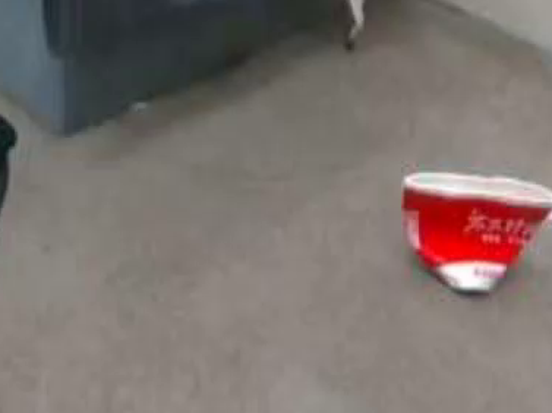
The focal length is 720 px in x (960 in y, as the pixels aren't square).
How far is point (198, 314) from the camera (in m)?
0.665
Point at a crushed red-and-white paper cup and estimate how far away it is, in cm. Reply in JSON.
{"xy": [479, 226], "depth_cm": 71.8}
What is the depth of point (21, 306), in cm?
64.9
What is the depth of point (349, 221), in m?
0.799
